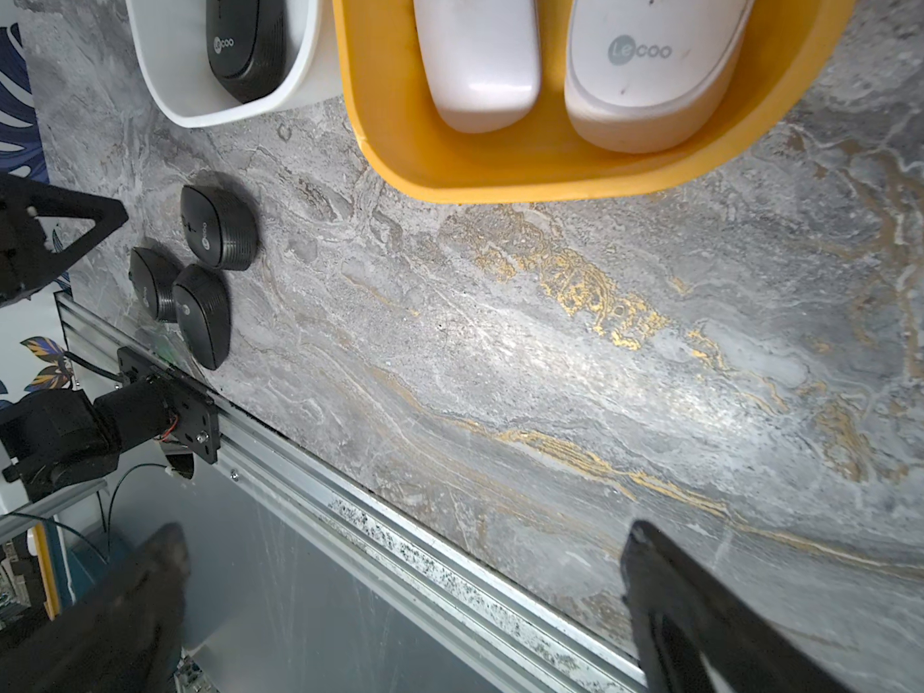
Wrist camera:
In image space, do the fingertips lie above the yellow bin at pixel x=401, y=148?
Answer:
no
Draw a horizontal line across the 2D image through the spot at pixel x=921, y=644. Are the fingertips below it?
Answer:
no
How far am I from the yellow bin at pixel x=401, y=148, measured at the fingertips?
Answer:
0.150 metres
